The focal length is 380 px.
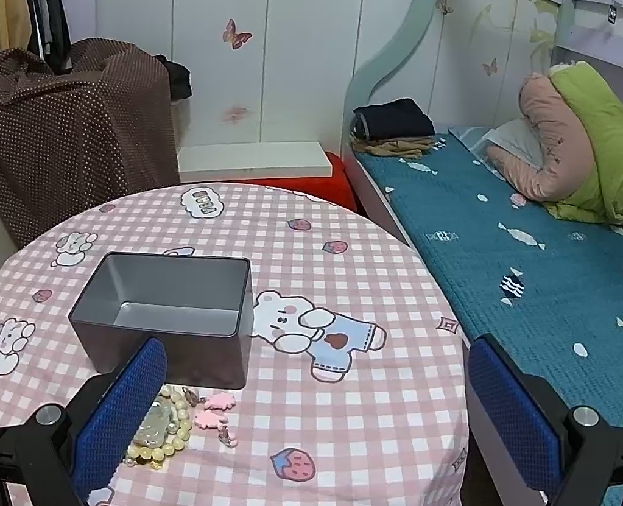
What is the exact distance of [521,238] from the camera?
1.034 m

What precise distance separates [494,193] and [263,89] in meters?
1.042

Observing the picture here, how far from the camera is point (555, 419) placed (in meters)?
0.065

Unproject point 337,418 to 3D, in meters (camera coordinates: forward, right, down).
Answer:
(0.279, 0.020, 0.132)

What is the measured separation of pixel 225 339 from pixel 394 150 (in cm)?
132.8

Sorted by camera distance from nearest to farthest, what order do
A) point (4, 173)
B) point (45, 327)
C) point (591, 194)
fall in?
1. point (45, 327)
2. point (4, 173)
3. point (591, 194)

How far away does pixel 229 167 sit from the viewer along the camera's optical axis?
1.415m

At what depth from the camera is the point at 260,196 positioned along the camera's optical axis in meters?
0.566

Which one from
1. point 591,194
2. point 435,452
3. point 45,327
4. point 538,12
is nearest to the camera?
point 435,452

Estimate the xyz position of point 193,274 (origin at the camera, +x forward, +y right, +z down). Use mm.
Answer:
(341, -110, 21)

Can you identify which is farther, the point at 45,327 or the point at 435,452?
the point at 45,327

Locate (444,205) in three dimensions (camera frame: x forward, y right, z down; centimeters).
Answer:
(116.7, 43.3, -15.2)

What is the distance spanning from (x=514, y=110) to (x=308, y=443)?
2002 mm

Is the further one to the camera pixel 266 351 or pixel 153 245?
pixel 153 245

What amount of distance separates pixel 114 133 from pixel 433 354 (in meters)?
0.857

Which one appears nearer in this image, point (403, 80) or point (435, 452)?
point (435, 452)

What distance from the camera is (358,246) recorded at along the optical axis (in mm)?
474

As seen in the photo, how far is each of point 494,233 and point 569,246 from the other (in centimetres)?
28.4

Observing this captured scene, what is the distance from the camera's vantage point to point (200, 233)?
18.92 inches

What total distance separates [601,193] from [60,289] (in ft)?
5.006

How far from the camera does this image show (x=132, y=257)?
1.073ft

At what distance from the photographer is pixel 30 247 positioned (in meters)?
0.429

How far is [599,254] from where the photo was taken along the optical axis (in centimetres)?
98.1
